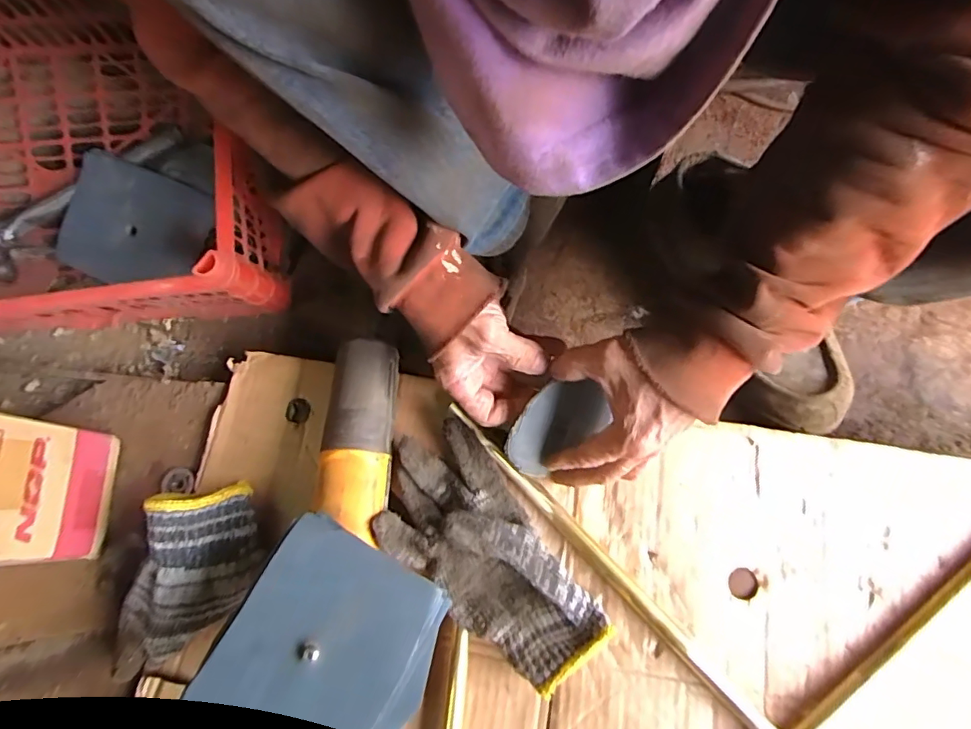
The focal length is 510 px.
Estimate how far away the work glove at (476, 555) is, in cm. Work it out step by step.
Endpoints: (394, 442), (585, 662)
True size ≈ 23.9 cm
Size in pixels = √((585 - 394)² + (662 - 442)²) = 291 px
Distance = focal length × true size / size in pixels = 510 × 23.9 / 291 = 41.9 cm
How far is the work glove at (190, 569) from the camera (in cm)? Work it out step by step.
Endpoints: (166, 493), (126, 681)
True size ≈ 15.4 cm
Size in pixels = √((166 - 126)² + (681 - 493)²) = 192 px
Distance = focal length × true size / size in pixels = 510 × 15.4 / 192 = 40.9 cm
